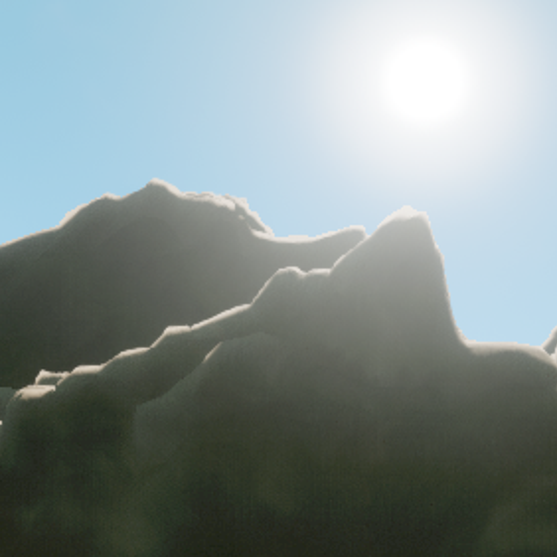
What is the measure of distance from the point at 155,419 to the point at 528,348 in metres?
6.63

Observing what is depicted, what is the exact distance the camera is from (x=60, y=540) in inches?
576

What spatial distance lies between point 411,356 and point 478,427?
6.43ft

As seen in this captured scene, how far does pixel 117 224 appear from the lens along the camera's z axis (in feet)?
159

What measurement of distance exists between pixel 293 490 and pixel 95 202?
4268 cm

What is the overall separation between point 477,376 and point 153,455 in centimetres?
628

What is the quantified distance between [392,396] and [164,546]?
4566mm

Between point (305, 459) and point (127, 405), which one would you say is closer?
point (305, 459)

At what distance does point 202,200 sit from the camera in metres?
50.0

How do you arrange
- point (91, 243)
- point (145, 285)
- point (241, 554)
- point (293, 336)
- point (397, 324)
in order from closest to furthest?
point (241, 554), point (397, 324), point (293, 336), point (145, 285), point (91, 243)

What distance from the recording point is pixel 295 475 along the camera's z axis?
32.5ft

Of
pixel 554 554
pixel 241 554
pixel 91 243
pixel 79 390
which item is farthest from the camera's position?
pixel 91 243

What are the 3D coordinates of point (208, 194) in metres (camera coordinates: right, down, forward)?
(-5.63, -7.04, 52.77)

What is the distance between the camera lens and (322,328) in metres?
11.8

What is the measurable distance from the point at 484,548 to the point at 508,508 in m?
0.73

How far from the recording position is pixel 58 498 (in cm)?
1467

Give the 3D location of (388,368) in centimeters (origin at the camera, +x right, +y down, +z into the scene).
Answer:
(199, 159, 1128)

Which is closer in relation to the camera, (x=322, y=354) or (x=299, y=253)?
(x=322, y=354)

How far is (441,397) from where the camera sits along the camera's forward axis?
34.3 feet

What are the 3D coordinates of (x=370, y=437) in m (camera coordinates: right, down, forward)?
(1.46, 2.45, 9.90)

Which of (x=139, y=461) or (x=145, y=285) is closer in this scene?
(x=139, y=461)

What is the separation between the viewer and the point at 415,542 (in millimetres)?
8961

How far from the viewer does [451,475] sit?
30.2 ft
